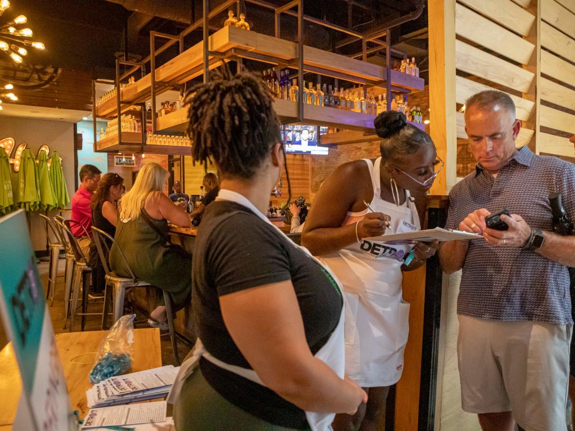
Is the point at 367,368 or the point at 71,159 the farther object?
the point at 71,159

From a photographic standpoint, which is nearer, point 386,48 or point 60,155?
point 386,48

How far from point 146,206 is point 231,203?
2648 mm

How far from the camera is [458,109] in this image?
2669mm

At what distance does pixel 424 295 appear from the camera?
2.01 metres

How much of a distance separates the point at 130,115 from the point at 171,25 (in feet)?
5.11

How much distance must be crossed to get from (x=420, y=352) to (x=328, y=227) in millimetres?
860

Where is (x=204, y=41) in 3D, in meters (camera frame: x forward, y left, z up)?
(3.59, 0.74, 1.54)

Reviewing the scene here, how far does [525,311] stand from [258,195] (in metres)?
1.25

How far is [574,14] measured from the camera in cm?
333

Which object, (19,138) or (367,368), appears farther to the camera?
(19,138)

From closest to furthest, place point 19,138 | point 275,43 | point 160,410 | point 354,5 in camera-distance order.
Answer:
point 160,410 → point 275,43 → point 354,5 → point 19,138

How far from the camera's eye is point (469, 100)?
5.77 ft

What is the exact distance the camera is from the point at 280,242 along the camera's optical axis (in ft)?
3.01

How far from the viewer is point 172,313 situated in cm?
343

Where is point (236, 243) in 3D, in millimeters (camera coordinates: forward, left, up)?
(857, 108, -60)

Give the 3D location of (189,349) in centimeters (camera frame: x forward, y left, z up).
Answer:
(374, 91, -124)

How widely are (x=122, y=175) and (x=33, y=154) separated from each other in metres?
3.56

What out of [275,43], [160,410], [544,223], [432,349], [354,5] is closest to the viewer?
[160,410]

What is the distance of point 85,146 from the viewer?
36.1ft

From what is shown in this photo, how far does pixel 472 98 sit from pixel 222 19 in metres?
4.30

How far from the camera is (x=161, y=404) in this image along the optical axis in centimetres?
125

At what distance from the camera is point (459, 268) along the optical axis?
1855 mm
